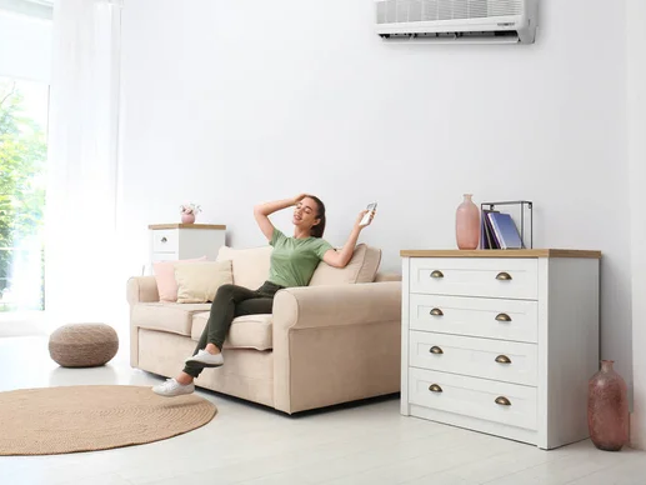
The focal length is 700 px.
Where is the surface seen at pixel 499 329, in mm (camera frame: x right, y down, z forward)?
(769, 379, 3060)

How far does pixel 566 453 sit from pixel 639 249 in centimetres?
90

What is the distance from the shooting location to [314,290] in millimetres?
3367

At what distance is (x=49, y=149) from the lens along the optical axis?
680 cm

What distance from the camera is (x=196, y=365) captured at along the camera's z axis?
348 cm

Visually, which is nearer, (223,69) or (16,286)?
(223,69)

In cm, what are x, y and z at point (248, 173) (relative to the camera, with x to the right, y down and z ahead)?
(-58, -54, 544)

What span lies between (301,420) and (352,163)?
1.86 m

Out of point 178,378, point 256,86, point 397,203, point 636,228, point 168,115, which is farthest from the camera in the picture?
point 168,115

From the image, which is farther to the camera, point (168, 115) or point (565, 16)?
point (168, 115)

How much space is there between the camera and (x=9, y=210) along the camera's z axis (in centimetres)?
688

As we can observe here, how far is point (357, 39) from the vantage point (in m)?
4.56

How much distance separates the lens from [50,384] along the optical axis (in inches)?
164

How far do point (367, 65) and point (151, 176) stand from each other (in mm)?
2902

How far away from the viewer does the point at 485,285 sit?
10.2 feet

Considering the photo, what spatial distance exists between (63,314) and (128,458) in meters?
4.43

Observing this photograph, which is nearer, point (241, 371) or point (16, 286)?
point (241, 371)

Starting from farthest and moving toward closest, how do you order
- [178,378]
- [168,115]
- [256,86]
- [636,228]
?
[168,115], [256,86], [178,378], [636,228]

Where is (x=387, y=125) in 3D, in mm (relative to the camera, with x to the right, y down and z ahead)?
(402, -724, 4335)

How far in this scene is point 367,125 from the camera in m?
4.46

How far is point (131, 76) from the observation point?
7.00m

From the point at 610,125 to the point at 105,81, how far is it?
5365 mm

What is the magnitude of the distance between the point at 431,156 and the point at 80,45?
4.43m
